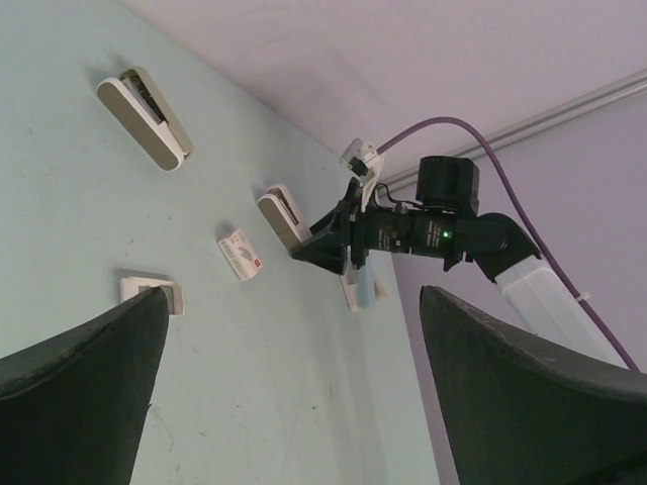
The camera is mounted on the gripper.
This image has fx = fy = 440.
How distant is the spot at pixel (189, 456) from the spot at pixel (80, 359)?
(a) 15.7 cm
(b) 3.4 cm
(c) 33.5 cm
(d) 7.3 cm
c
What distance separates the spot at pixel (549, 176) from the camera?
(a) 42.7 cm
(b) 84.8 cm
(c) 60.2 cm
b
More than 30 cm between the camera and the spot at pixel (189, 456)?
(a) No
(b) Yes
b
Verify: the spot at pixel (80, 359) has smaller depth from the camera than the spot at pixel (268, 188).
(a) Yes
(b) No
a
